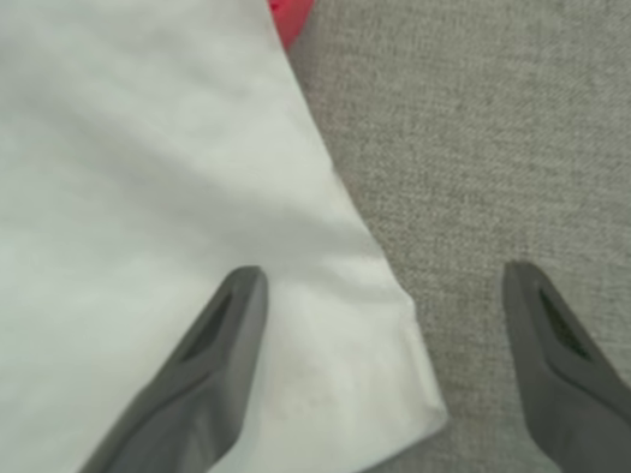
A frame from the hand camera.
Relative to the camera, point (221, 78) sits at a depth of 8.9 cm.
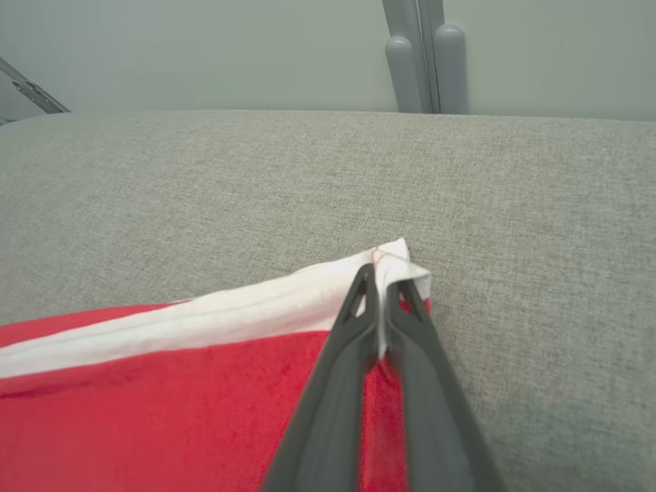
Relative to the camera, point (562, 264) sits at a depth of 12.4 cm.
